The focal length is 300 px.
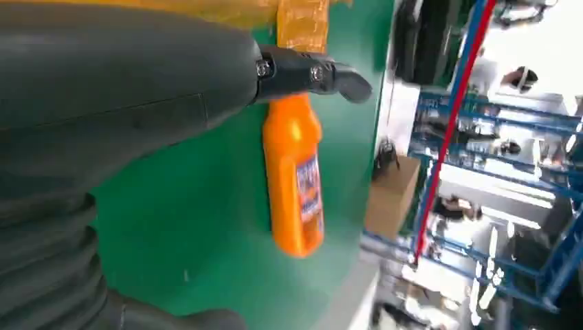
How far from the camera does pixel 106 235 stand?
230mm

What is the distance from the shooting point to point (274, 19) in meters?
0.32

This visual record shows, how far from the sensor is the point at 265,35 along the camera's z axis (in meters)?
0.32
